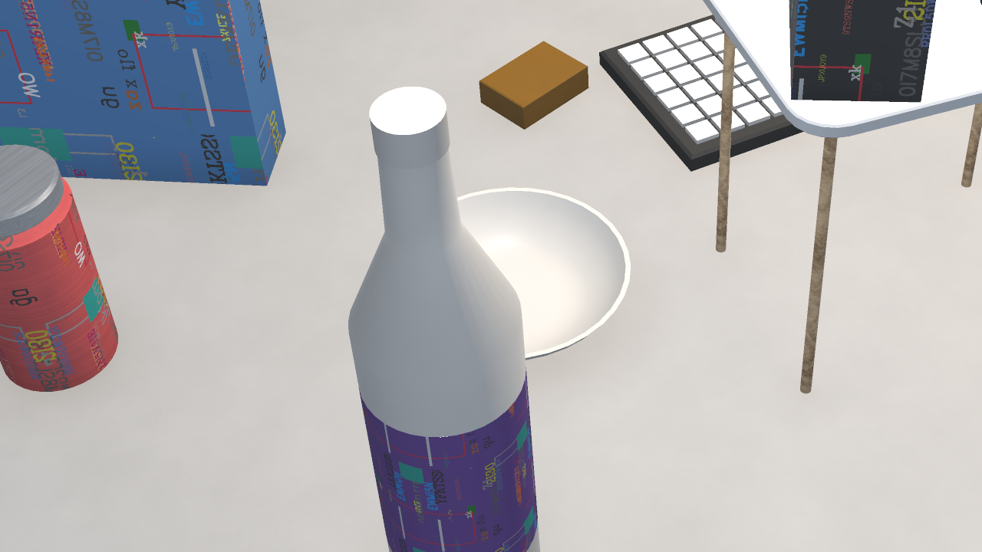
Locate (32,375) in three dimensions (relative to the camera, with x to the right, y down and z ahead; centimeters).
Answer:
(-26.2, 5.7, 93.5)

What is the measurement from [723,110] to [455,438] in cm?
30.3

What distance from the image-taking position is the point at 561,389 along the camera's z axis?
0.927m

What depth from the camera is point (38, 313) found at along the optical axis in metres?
0.901

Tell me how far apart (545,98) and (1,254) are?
1.267 feet

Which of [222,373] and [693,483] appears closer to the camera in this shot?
[693,483]

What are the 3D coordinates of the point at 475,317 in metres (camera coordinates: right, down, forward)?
(-0.007, 0.017, 0.683)

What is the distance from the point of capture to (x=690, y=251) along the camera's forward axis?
1000 millimetres

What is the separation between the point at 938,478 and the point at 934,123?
0.975 feet

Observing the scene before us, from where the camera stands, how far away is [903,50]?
2.464 feet

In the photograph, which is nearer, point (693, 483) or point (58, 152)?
point (693, 483)

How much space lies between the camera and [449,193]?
65.4cm

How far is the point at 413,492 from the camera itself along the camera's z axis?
74.5 centimetres

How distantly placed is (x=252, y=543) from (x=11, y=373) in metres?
0.190

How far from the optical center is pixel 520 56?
1.119m

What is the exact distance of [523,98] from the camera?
108.6 centimetres

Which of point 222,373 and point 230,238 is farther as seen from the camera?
point 230,238
